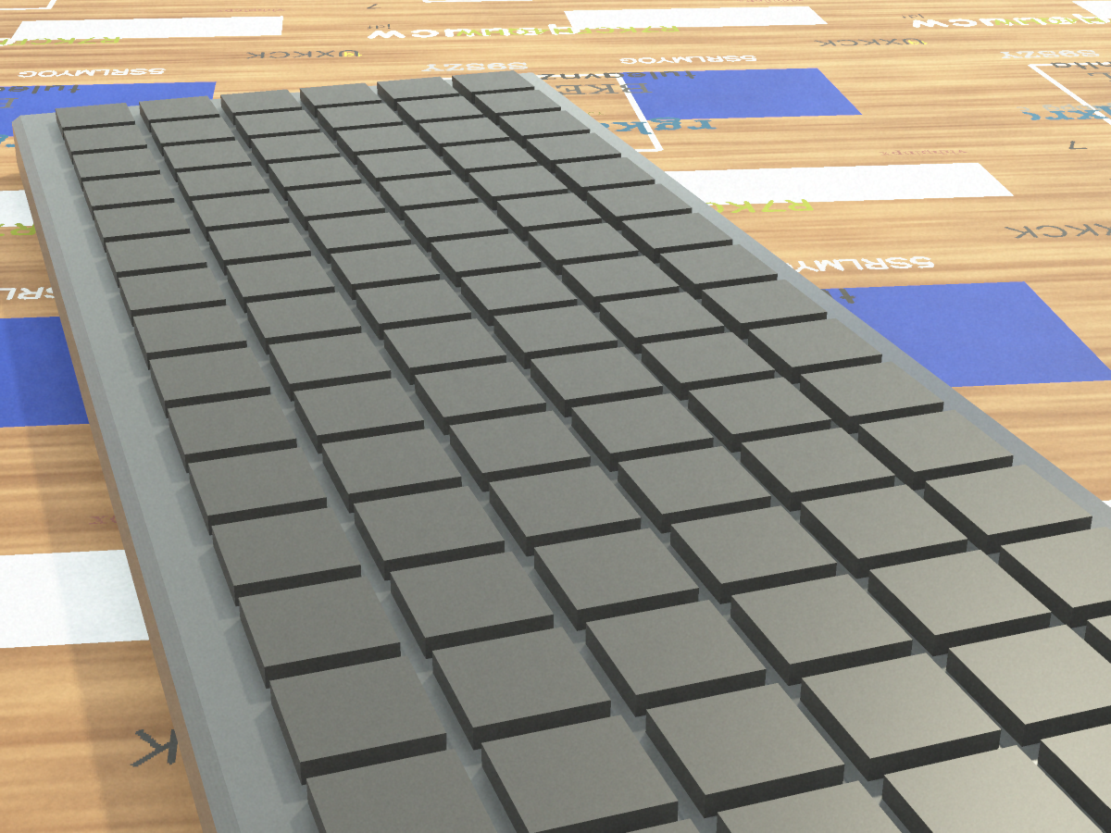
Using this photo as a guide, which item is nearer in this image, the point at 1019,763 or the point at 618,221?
the point at 1019,763

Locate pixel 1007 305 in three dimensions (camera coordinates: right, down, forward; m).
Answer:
(0.089, -0.022, 0.351)

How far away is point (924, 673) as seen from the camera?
0.669 ft

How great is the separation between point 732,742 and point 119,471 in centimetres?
10.8

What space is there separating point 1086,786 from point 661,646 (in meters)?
0.05

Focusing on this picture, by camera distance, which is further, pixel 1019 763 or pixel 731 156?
pixel 731 156

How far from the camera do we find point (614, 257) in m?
0.33

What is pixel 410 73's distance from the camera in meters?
0.51

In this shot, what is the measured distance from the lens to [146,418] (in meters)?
0.27

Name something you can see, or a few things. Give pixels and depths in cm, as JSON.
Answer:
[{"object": "keyboard", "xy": [546, 489], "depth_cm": 24.4}]

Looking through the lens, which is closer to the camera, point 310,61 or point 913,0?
point 310,61

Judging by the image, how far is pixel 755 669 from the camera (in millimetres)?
204

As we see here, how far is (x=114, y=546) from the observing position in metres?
0.26

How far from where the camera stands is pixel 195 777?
0.655 ft

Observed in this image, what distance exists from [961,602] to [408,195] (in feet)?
0.57

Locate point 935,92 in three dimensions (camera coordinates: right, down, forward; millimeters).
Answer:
(105, -89, 494)

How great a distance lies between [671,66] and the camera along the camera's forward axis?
51.7 centimetres

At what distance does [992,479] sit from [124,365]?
0.14 meters
